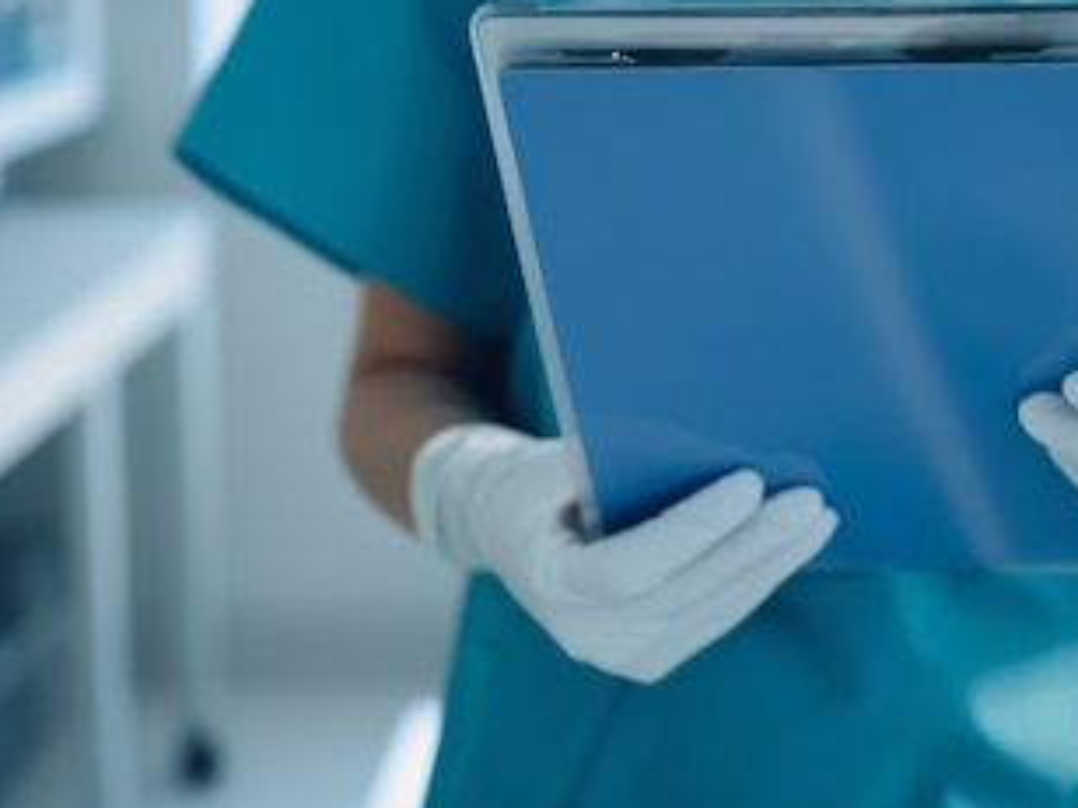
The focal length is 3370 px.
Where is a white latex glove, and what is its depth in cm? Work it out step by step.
Position in the image: (624, 568)
Opposite edges: (414, 501), (782, 582)
Apparent span = sqrt((782 - 414)^2 + (582 - 501)^2) = 377 px
Actual span ≈ 14.8 cm
Depth = focal length * actual span / apparent span = 3370 * 14.8 / 377 = 132.3 cm
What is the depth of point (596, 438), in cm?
127.5
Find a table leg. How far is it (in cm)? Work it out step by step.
Position in the image: (197, 540)
Opposite edges: (197, 785), (201, 292)
Apparent span = sqrt((201 - 197)^2 + (785 - 292)^2) = 493 px
Actual span ≈ 51.0 cm
Depth = focal length * actual span / apparent span = 3370 * 51.0 / 493 = 348.6 cm
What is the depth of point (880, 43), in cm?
116.5
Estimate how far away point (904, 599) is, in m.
1.420
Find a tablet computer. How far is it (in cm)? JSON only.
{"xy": [831, 253], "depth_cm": 121.3}
